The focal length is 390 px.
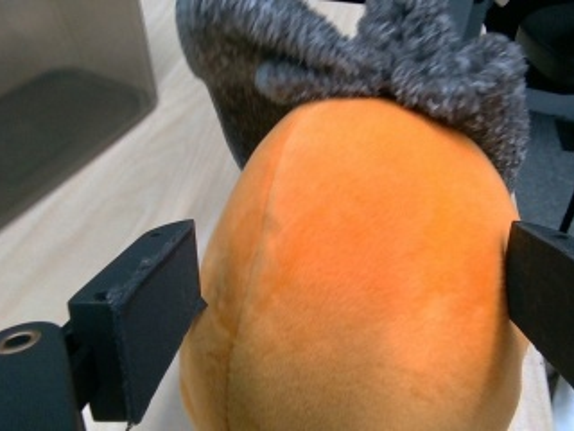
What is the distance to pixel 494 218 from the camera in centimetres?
9.7

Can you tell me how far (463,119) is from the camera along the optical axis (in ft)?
0.40

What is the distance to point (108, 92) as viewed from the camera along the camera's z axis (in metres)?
0.27

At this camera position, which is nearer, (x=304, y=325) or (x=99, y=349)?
(x=99, y=349)

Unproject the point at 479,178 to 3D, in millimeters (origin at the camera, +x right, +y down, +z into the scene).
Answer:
(53, -10, 103)

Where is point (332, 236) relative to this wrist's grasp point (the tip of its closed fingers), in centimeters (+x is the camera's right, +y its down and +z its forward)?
(-0.8, -0.2, -2.6)

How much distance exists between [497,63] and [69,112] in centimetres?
24.0

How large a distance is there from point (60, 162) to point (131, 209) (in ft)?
0.21

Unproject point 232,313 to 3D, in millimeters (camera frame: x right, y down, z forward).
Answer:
(-12, 21, 86)

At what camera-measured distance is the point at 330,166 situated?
107mm

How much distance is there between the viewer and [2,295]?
0.693 ft

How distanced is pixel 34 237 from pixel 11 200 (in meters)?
0.03

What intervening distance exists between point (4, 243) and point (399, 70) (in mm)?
235

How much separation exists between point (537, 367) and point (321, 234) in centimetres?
15.3

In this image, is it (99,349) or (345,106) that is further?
(345,106)

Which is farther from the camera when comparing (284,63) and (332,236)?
(284,63)

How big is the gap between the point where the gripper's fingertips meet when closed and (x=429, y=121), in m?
0.05

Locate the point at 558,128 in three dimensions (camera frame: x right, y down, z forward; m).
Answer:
(0.961, -0.308, 1.298)

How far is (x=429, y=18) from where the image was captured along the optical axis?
4.68 inches

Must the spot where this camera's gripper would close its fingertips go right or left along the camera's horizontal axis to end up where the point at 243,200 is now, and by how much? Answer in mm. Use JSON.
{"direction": "left", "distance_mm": 29}

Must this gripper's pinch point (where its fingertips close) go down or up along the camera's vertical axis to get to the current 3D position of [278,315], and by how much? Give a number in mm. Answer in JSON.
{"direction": "down", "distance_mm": 18}

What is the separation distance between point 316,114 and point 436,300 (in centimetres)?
6.4

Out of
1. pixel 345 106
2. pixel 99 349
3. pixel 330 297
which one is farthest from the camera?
pixel 345 106

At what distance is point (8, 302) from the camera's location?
0.684 ft

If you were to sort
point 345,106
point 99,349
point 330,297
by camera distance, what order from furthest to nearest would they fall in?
point 345,106 → point 330,297 → point 99,349

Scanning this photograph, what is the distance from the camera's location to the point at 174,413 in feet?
0.56

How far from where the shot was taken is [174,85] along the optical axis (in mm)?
334
